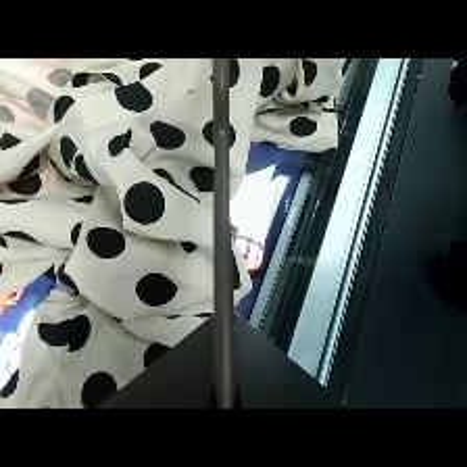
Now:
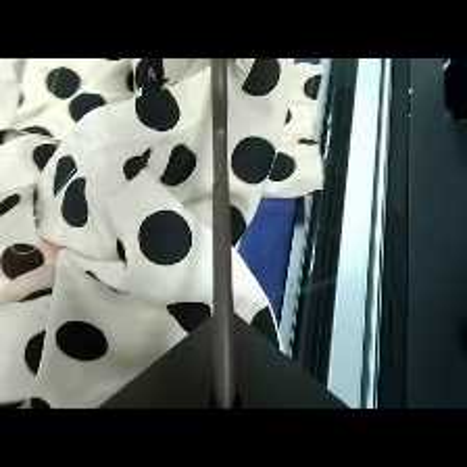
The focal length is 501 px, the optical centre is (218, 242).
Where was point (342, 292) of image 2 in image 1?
[333, 225]
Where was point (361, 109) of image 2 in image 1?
[376, 90]
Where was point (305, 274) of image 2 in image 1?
[304, 207]
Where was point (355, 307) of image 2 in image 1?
[341, 237]
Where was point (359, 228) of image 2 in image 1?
[356, 180]
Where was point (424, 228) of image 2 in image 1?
[409, 183]
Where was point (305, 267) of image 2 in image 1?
[305, 202]
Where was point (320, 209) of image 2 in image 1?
[325, 161]
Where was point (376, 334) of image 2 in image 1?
[354, 258]
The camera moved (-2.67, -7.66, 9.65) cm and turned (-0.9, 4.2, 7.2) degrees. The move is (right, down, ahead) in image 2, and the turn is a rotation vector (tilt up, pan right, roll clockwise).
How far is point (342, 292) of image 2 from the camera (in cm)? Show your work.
Match in image 1: (333, 225)
Lens distortion: small
With the camera's turn undone = (333, 225) rotated by (0.9, -4.2, -7.2) degrees = (292, 206)
Disparity in y = 206 - 292 = -86 px
Pixels from centre = 206 - 242 = -36 px
Depth = (focal length · move down - pixels from centre · move ahead) / disparity = (501 · (-7.66) - (-36) · 9.65) / (-86) = (-3837.66 - (-347.4)) / (-86) = -3490.26 / (-86) = 40.6 cm
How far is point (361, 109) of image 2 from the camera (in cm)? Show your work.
Match in image 1: (376, 90)
Lens distortion: small
With the camera's turn undone = (376, 90) rotated by (0.9, -4.2, -7.2) degrees = (317, 68)
Disparity in x = 317 - 361 = -44 px
Pixels from centre = 317 - 218 = 99 px
Depth = (focal length · move right - pixels from centre · move ahead) / disparity = (501 · (-2.67) - 99 · 9.65) / (-44) = (-1337.67 - 955.35) / (-44) = -2293.02 / (-44) = 52.1 cm
